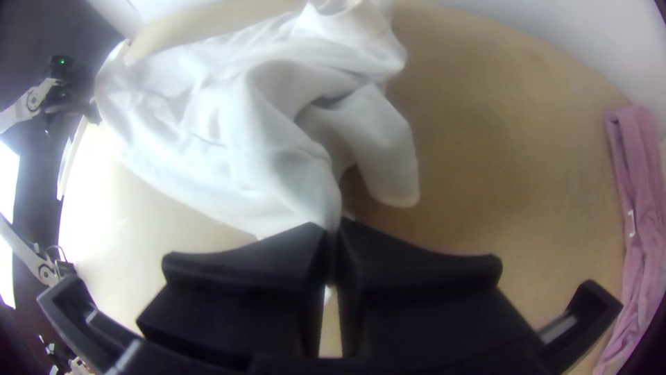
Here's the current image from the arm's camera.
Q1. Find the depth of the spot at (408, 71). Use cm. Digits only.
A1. 19.6

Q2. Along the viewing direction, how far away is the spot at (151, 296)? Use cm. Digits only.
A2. 17.6

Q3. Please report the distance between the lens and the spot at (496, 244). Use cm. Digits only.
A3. 13.4

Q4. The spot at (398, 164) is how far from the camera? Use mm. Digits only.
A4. 157

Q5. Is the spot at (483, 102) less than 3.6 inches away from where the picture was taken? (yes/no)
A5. No

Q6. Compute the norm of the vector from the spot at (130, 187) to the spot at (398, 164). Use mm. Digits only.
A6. 326

